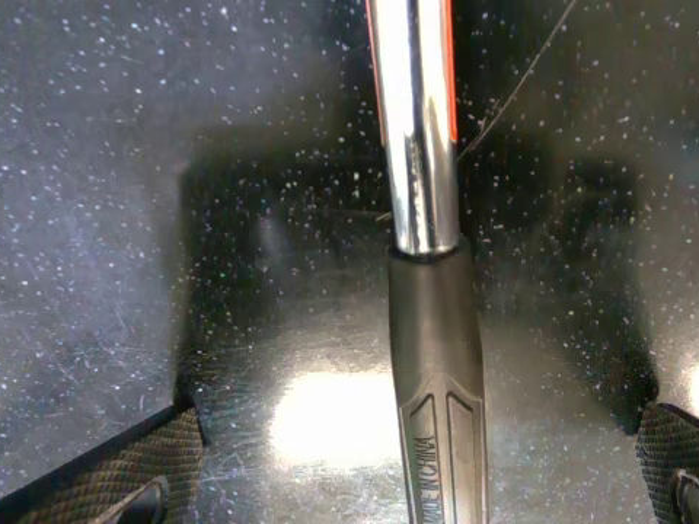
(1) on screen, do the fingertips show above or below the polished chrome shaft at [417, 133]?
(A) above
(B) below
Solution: B
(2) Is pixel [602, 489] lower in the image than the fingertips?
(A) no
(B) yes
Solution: B
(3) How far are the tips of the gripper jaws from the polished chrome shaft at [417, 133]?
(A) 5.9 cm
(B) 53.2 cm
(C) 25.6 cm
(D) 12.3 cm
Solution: A
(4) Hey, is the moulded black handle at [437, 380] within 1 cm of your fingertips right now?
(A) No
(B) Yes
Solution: A
